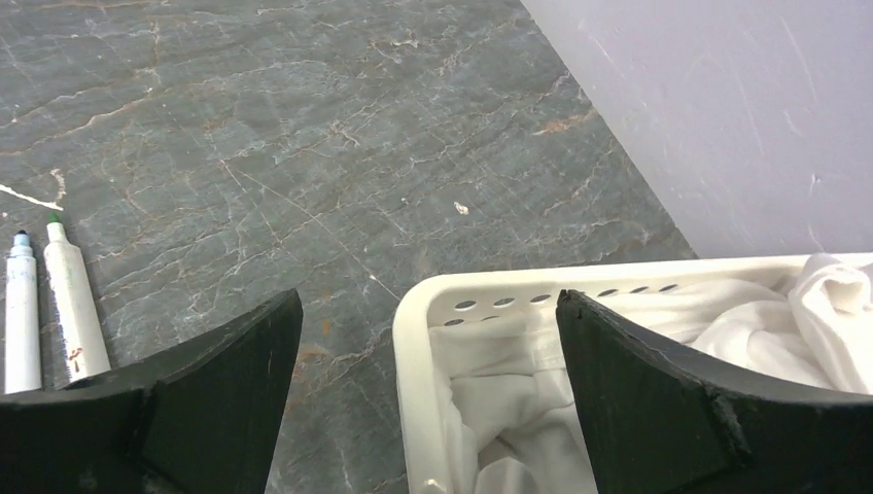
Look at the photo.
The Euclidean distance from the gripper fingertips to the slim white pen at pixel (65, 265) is 160 millimetres.
